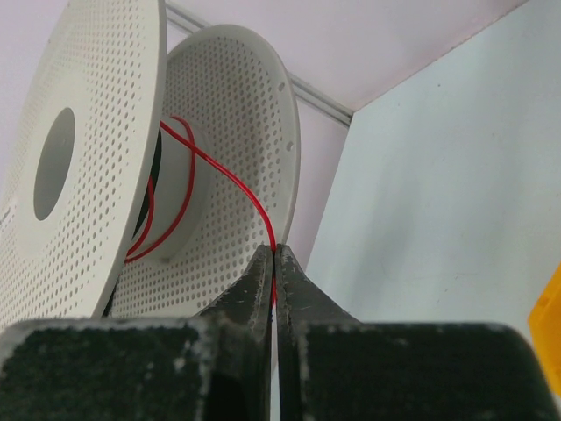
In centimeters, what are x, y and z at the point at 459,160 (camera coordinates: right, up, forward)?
(23.6, 6.6, 49.8)

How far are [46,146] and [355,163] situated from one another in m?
0.629

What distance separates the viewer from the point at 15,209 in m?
0.198

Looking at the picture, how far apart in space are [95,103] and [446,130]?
0.515 m

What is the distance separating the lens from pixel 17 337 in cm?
3.4

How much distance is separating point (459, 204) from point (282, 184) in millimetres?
384

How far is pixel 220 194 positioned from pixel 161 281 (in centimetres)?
5.6

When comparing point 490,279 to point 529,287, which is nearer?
point 529,287

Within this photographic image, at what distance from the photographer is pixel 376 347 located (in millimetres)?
33

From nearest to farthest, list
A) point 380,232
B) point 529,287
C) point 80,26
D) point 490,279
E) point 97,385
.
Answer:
point 97,385, point 80,26, point 529,287, point 490,279, point 380,232

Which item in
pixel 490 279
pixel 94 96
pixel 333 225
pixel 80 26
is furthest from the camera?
pixel 333 225

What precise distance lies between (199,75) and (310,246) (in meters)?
0.666

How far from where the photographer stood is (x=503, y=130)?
1.490 ft

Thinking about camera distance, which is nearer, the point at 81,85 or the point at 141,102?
the point at 141,102

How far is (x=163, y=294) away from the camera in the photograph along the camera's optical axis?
18.4cm

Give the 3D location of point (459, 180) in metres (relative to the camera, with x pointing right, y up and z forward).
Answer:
(0.229, 0.039, 0.482)

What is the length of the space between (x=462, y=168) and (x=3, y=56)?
75.7 centimetres

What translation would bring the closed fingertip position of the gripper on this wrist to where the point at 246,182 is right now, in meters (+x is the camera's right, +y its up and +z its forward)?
(-0.012, 0.030, 0.013)

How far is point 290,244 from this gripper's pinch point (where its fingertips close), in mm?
675

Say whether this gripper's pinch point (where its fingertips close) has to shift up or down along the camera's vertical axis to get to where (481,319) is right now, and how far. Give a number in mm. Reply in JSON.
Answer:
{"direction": "down", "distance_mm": 91}

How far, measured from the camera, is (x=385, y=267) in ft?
1.771

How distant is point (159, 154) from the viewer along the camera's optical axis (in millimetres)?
177

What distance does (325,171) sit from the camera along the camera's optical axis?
88.7 cm

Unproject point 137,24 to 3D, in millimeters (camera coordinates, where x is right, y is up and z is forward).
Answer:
(-51, 66, 132)

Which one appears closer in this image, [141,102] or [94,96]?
[141,102]

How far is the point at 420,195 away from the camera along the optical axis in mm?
539

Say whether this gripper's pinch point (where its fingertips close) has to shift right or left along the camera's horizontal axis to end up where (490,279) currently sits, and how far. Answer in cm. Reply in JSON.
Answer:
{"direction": "right", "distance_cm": 21.7}
